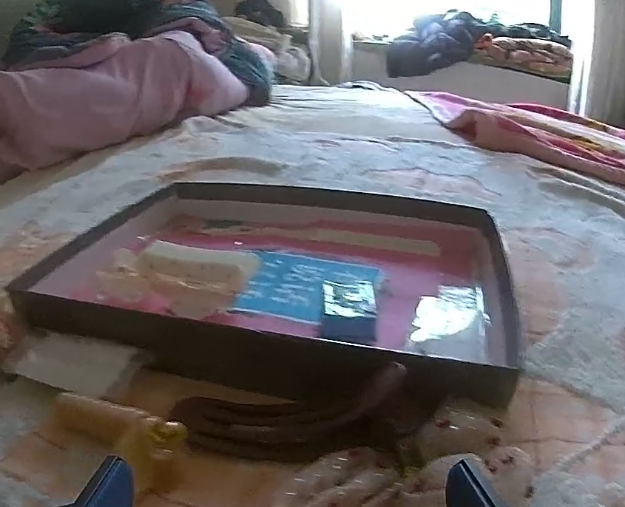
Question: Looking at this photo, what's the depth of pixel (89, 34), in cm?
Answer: About 110.7 cm.

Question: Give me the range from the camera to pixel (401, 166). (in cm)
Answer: Its depth is about 61.6 cm.

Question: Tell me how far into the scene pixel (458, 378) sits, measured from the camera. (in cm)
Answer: The camera is 18.0 cm from pixel (458, 378).

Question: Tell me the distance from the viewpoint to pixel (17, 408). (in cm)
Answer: Pixel (17, 408) sits about 19.1 cm away.

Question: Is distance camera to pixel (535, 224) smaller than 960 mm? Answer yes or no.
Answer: yes

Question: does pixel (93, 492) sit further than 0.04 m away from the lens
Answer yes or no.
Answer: yes

